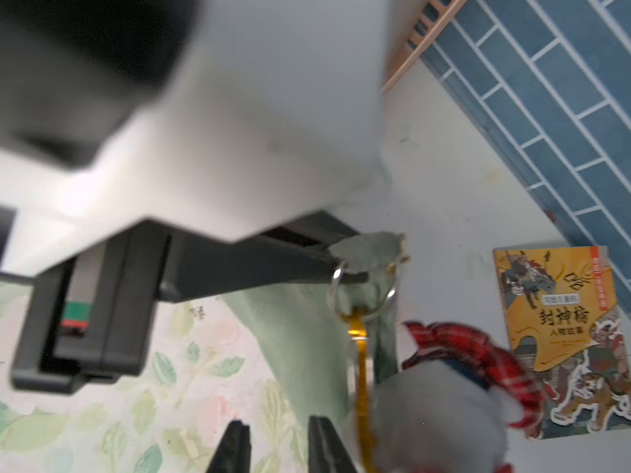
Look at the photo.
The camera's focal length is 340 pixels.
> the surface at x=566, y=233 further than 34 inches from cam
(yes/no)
No.
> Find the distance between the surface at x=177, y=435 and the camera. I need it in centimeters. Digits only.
33.0
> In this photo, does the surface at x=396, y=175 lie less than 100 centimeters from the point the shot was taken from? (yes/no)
Yes.
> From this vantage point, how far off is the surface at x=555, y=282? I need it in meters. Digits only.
0.535
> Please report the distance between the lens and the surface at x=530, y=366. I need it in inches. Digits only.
19.7
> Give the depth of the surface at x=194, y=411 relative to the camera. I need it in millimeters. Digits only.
340
